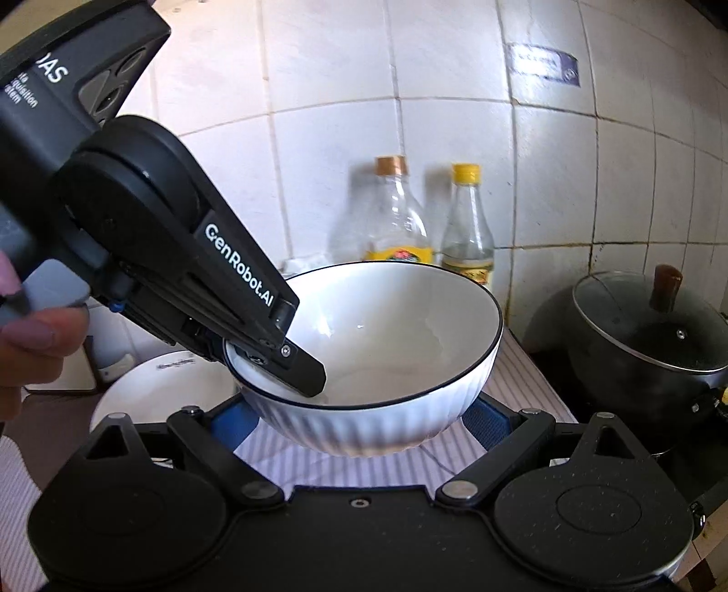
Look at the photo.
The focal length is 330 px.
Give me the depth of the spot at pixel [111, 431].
6.8 centimeters

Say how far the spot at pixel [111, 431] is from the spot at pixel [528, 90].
51.3 centimeters

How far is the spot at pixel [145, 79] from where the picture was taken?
29.5 centimeters

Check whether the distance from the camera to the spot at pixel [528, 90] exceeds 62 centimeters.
No

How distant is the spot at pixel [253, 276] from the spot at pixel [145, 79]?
43.1 centimeters

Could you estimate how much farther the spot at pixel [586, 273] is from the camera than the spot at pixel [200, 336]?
31.0 centimeters

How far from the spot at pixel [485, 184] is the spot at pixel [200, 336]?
39.0 centimeters

